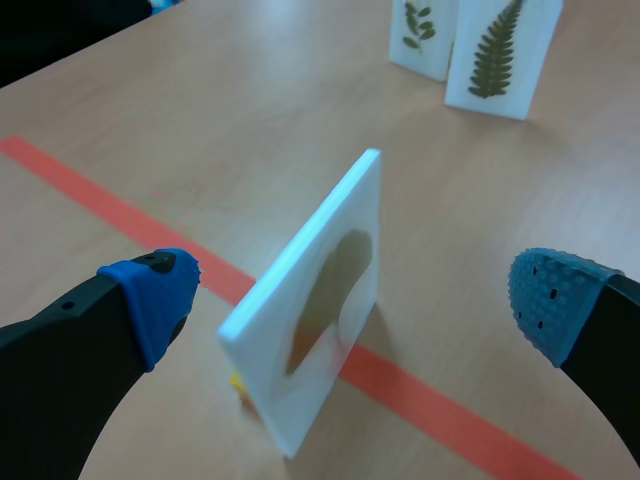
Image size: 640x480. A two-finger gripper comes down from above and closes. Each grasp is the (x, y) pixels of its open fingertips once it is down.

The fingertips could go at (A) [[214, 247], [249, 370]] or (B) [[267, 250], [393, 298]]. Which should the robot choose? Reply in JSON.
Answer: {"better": "B", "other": "finger_hits_object"}

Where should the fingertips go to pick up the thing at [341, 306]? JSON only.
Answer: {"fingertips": [[253, 267], [387, 309]]}

